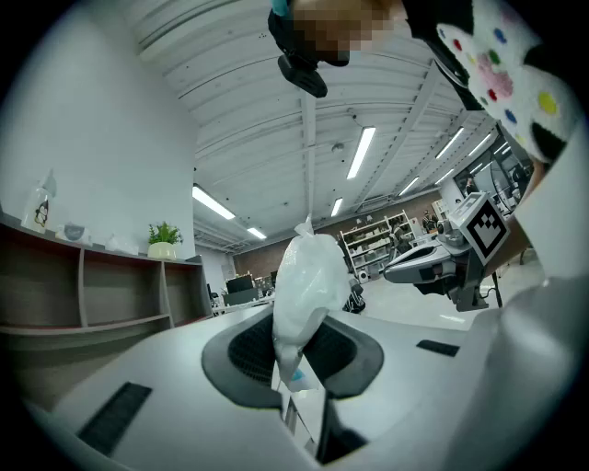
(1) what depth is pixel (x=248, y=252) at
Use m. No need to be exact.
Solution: 4.79 m.
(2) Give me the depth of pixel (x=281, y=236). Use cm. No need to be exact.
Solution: 476 cm.
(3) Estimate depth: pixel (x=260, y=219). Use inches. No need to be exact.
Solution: 158 in.
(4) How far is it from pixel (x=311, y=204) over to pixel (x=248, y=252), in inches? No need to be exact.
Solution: 108 in.
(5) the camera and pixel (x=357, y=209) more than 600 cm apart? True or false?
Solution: False.
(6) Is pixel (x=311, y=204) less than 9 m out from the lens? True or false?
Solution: True.
